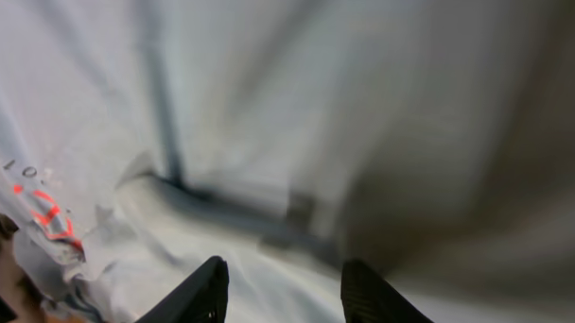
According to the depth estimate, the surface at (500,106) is 0.074 meters from the camera.
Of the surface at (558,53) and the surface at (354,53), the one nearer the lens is the surface at (558,53).
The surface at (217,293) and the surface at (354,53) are 0.076 meters apart.
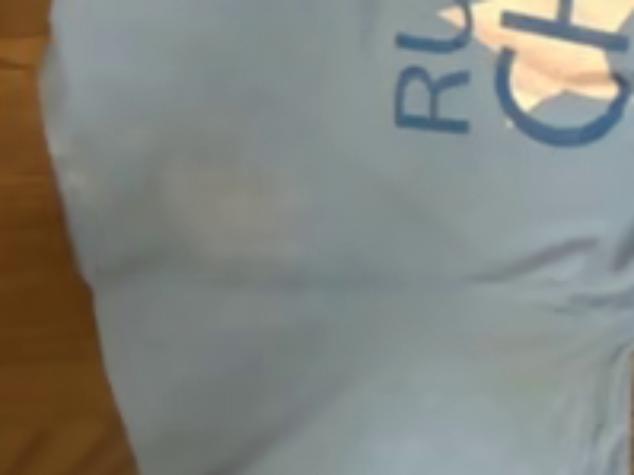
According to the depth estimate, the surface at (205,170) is 0.429 meters from the camera.
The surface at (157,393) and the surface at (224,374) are 0.029 meters apart.
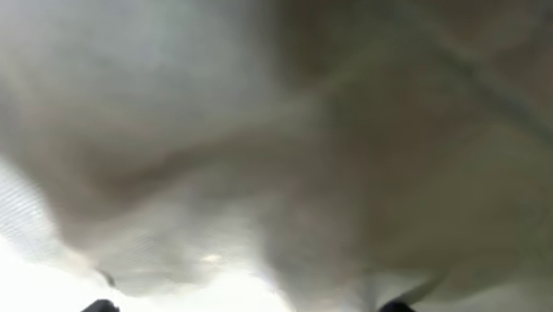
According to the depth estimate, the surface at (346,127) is 0.067 meters from the camera.
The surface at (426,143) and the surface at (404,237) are 0.022 meters apart.
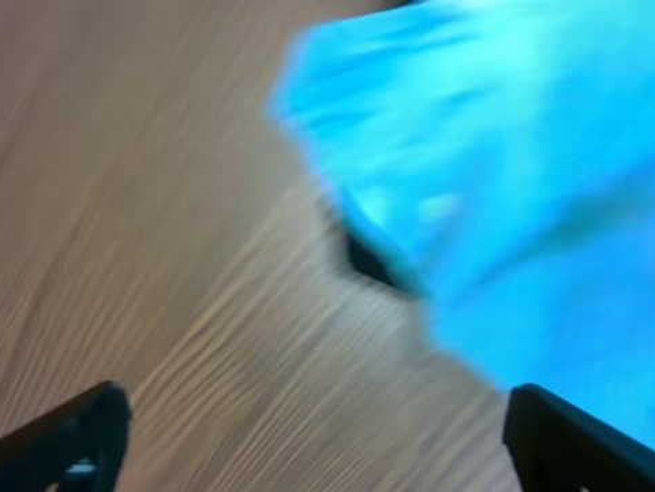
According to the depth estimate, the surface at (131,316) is 0.329 meters from the camera.
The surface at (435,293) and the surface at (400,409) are 0.078 meters apart.
